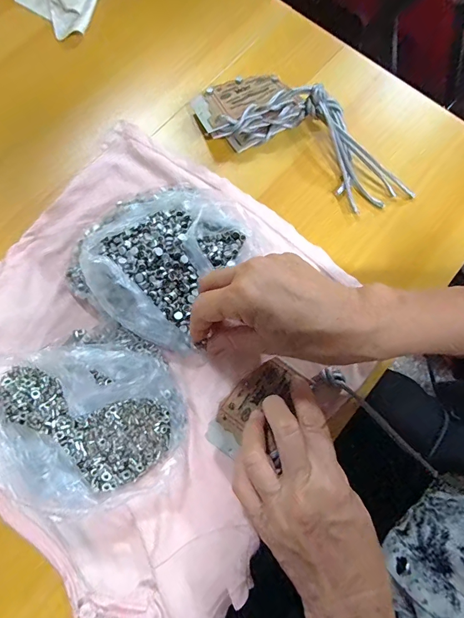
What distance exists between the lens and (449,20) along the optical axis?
83.2 cm

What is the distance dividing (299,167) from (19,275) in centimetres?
26.6

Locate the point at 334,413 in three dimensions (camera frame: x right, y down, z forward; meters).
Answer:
(0.081, 0.082, 0.291)

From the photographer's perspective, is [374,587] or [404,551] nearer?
[374,587]

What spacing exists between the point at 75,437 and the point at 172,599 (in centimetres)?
13.1

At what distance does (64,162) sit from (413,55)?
981mm

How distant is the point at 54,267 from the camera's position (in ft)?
1.025

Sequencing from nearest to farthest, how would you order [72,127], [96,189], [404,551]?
[404,551]
[96,189]
[72,127]

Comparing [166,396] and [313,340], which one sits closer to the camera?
[313,340]

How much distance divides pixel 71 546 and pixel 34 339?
0.156 metres

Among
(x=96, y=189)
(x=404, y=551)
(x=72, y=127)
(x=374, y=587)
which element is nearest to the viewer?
(x=374, y=587)

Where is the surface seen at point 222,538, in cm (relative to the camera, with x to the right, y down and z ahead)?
(-0.7, 16.7, 26.7)

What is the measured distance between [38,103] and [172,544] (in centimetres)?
43.3

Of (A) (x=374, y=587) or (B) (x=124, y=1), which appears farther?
(B) (x=124, y=1)

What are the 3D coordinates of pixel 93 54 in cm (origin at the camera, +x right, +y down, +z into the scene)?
(-14.7, -27.0, 38.9)

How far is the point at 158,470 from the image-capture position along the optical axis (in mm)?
276

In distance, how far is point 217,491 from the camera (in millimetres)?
276

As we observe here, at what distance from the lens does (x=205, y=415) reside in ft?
0.947

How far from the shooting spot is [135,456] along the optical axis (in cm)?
27.9

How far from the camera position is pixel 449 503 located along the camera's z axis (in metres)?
0.288

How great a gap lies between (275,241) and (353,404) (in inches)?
5.89

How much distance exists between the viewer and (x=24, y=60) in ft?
1.252

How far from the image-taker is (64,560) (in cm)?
26.3
